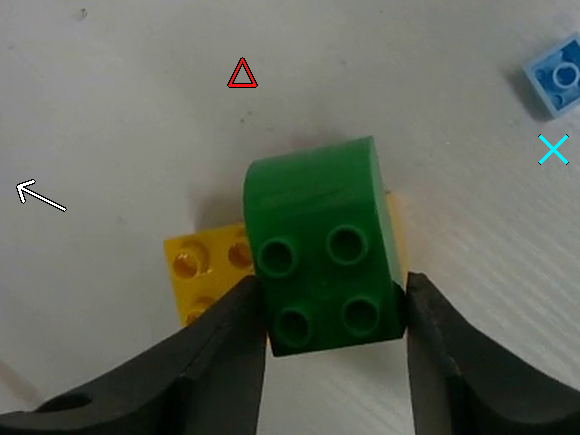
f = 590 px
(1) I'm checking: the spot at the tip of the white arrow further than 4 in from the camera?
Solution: Yes.
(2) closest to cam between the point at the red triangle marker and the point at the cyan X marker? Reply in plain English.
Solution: Looking at the point at the red triangle marker and the point at the cyan X marker, the camera sits closer to the point at the cyan X marker.
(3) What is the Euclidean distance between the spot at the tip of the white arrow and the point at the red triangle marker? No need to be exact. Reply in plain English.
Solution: The distance of the spot at the tip of the white arrow from the point at the red triangle marker is about 3 in.
